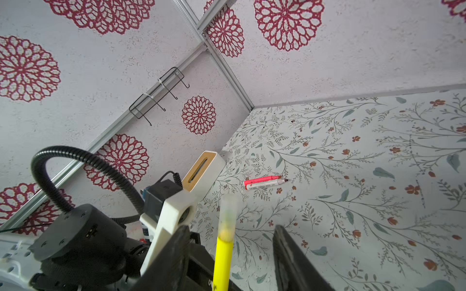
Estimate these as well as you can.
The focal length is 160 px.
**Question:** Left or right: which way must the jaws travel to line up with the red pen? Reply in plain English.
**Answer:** To grasp the red pen, the jaws have to slide right.

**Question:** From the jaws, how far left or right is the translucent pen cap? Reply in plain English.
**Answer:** The TCP must translate sideways to align with the translucent pen cap, by 0.1 cm to the left.

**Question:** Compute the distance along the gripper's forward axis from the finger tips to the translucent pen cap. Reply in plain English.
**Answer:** Moving straight along its axis, the tool tip reaches the level of the translucent pen cap after 3.6 cm.

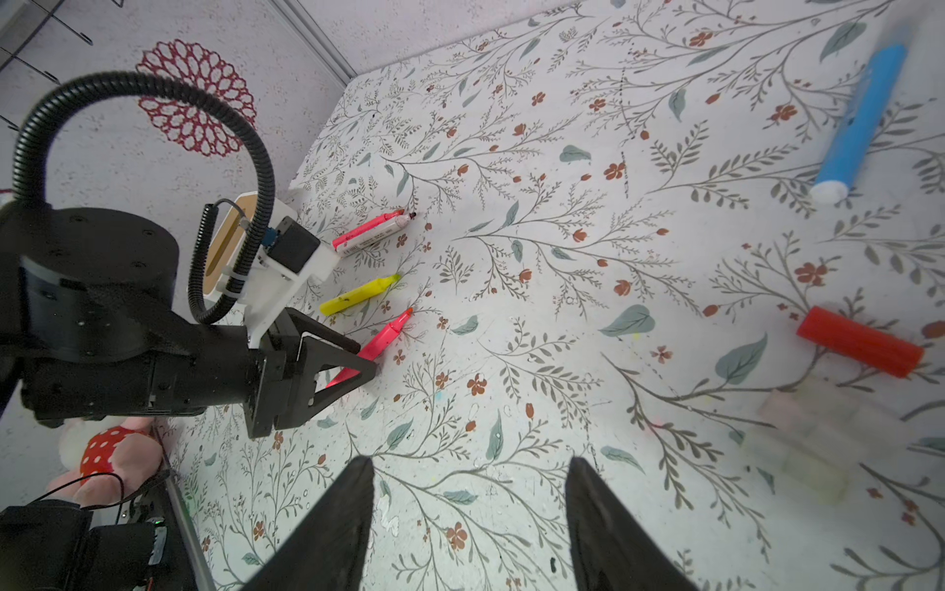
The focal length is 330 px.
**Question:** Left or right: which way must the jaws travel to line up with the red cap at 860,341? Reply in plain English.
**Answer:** To grasp the red cap at 860,341, the jaws have to slide right.

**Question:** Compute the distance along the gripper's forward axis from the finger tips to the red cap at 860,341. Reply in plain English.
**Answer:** Moving straight along its axis, the tool tip reaches the level of the red cap at 860,341 after 6.4 cm.

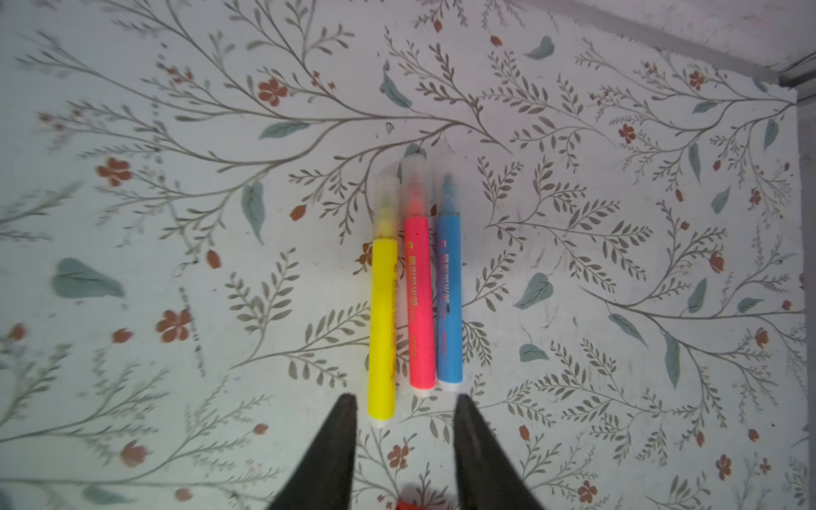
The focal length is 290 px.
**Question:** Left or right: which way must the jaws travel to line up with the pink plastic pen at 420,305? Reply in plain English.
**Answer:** To grasp the pink plastic pen at 420,305, the jaws have to slide right.

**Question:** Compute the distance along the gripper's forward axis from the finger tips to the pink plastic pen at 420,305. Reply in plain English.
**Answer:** Moving straight along its axis, the tool tip reaches the level of the pink plastic pen at 420,305 after 7.1 cm.

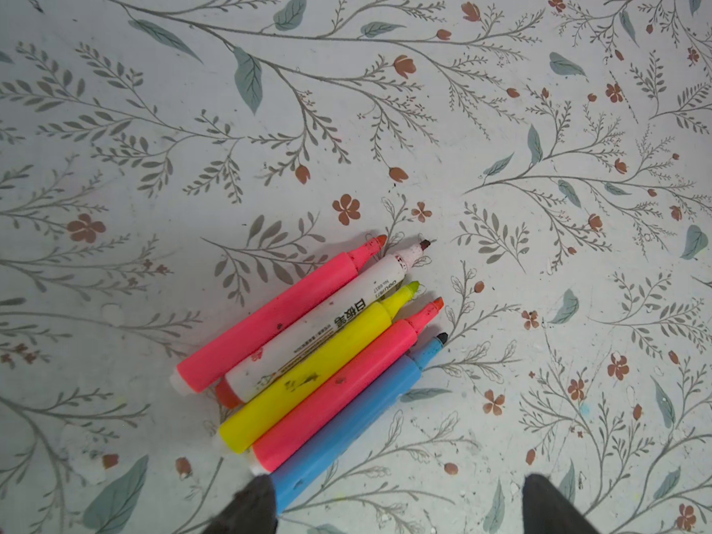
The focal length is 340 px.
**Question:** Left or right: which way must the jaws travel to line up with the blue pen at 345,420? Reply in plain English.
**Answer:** To grasp the blue pen at 345,420, the jaws have to slide left.

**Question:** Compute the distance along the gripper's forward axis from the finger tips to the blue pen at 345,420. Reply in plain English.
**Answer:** Moving straight along its axis, the tool tip reaches the level of the blue pen at 345,420 after 6.5 cm.

